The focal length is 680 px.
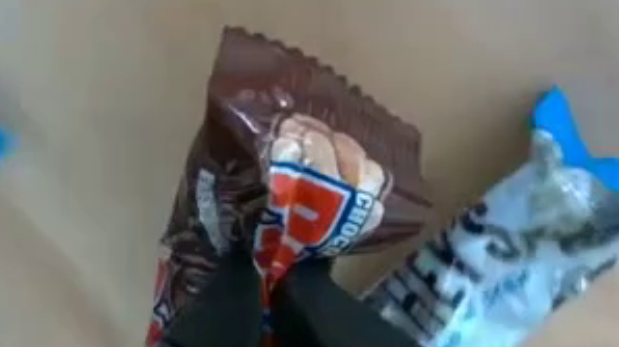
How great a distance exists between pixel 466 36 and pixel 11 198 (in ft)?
0.31

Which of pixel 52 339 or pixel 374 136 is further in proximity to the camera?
pixel 52 339

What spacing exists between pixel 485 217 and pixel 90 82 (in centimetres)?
7.6

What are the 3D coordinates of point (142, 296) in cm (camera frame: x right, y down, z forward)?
(-3.5, 2.6, 14.0)

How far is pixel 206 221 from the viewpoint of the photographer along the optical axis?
0.11 m

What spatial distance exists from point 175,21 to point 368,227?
52 mm

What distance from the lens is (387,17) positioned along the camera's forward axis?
0.12 m

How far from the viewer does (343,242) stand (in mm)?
106

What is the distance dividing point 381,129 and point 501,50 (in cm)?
2.8

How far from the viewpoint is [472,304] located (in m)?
0.12

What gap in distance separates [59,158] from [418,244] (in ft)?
0.24

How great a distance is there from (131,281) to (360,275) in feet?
0.15

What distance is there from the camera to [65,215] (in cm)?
13.5

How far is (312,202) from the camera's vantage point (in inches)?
4.00

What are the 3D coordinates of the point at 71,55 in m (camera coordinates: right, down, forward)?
(-0.046, -0.023, 0.125)

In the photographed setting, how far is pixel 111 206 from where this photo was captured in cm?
13.4

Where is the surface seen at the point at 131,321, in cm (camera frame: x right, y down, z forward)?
(-3.8, 3.2, 14.2)

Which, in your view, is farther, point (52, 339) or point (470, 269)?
point (52, 339)

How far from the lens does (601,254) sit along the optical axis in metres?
0.12

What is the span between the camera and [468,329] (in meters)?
0.13

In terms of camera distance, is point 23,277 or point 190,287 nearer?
point 190,287
